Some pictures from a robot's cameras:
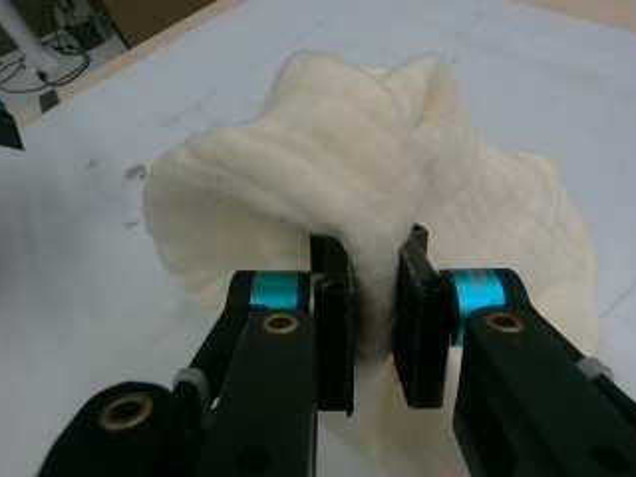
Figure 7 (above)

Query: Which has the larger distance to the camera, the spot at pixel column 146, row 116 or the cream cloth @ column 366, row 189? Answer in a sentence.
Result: The spot at pixel column 146, row 116 is the more distant one.
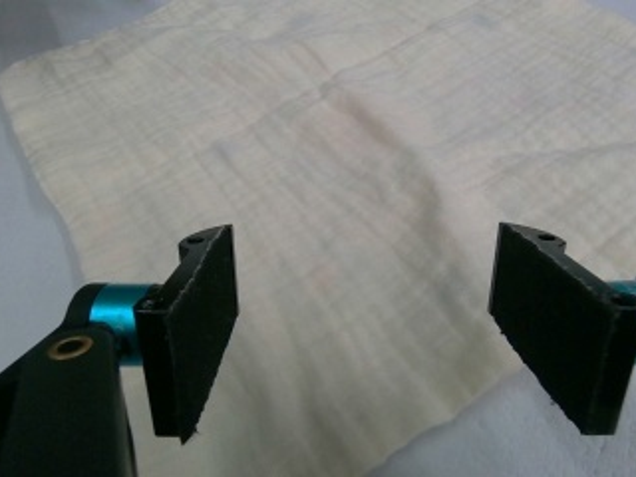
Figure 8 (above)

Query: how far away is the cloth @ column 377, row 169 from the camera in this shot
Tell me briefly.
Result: Roughly 0.182 meters.
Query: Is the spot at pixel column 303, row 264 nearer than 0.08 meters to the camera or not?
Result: No.
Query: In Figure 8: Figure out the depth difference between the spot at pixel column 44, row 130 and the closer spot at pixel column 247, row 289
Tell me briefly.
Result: About 0.070 meters.
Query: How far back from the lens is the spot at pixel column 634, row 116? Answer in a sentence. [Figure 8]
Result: It's roughly 0.183 meters from the lens.
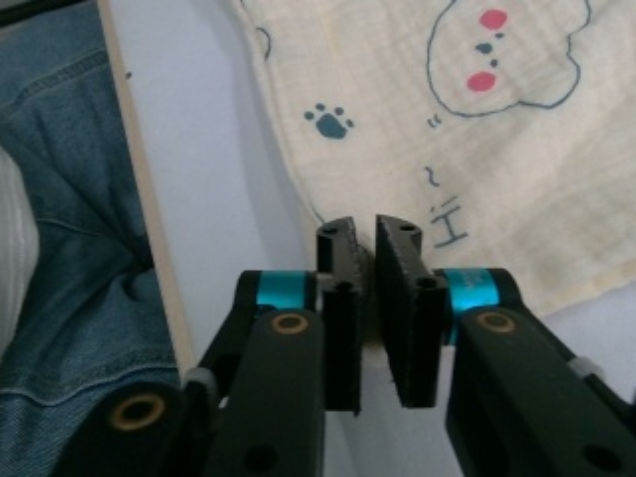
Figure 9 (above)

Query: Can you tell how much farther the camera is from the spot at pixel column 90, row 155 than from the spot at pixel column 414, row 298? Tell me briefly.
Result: 0.223 meters more distance.
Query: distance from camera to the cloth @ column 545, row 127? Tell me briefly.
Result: Roughly 0.136 meters from the viewpoint.
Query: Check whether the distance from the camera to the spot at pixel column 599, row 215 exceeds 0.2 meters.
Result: No.
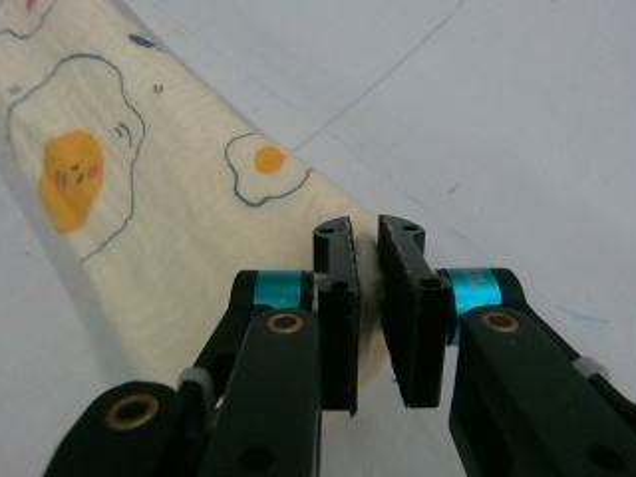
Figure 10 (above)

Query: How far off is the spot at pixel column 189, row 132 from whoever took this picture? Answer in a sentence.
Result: The camera is 0.158 meters from the spot at pixel column 189, row 132.
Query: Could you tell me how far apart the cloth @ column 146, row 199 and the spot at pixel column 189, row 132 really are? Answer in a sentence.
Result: I get 0.029 meters.
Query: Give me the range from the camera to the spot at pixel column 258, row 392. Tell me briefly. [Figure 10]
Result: Approximately 0.055 meters.
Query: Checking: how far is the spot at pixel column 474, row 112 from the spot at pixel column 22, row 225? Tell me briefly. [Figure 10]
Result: 0.184 meters
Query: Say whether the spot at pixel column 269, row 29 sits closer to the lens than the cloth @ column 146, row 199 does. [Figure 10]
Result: No.
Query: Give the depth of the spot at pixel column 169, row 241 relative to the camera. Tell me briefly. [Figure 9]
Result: Maybe 0.140 meters.
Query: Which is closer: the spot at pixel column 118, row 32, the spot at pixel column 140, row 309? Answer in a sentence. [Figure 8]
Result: The spot at pixel column 140, row 309 is closer to the camera.
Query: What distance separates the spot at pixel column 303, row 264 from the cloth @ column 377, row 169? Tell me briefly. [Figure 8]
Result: Straight line: 0.054 meters.
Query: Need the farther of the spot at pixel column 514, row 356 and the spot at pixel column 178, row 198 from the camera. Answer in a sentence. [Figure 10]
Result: The spot at pixel column 178, row 198 sits farther back.
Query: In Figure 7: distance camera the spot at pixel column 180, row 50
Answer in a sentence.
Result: The camera is 0.452 meters from the spot at pixel column 180, row 50.
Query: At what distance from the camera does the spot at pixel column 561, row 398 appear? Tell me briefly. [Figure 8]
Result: 0.076 meters.
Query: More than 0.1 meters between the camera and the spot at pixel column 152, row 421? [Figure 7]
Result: No.
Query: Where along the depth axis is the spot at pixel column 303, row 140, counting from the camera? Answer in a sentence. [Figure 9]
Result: The depth is 0.148 meters.
